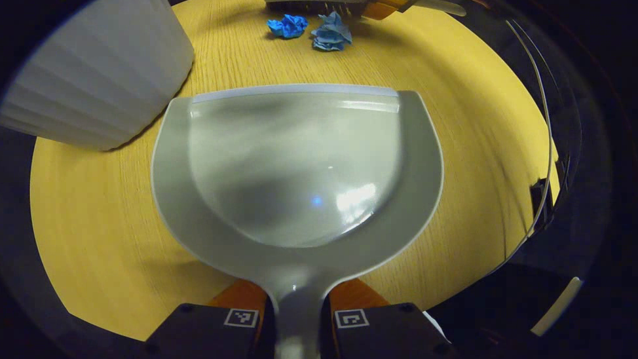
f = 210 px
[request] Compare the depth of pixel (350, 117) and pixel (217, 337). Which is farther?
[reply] pixel (350, 117)
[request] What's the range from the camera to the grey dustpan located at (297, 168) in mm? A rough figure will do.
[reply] 129
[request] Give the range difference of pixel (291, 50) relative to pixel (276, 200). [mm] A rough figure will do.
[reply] 23
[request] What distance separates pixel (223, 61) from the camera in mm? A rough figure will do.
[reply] 142
